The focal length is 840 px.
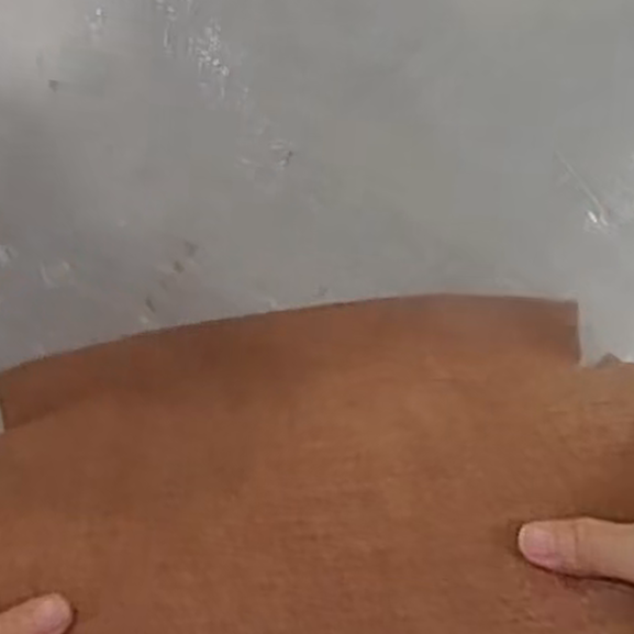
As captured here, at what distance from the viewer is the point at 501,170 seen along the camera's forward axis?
0.537m

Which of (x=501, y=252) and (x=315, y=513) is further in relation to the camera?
(x=501, y=252)

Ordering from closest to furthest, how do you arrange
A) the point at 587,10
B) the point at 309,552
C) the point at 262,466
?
the point at 309,552
the point at 262,466
the point at 587,10

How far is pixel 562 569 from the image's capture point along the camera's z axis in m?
0.406

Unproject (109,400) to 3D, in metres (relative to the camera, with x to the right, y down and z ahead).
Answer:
(-0.132, 0.053, 0.528)

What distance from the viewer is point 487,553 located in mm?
417

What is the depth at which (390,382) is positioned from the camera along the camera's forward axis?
525mm

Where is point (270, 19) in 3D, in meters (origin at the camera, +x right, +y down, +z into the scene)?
(-0.029, -0.190, 0.525)

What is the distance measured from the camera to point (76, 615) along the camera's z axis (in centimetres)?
40.2

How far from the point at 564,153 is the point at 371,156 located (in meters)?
0.119

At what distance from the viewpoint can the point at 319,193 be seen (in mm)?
540

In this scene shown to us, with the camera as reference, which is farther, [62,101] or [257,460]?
[62,101]

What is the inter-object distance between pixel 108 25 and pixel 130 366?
8.66 inches

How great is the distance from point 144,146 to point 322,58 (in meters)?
0.128

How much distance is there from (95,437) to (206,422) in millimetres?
69

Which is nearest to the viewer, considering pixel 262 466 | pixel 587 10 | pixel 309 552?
pixel 309 552

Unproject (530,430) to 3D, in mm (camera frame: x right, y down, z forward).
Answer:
(117, 62, 478)

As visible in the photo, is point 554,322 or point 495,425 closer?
point 495,425

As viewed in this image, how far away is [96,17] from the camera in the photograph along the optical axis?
1.706 ft

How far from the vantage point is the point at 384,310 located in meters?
0.551

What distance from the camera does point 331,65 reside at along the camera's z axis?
529 mm

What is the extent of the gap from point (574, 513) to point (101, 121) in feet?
1.191

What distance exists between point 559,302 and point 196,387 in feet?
0.776
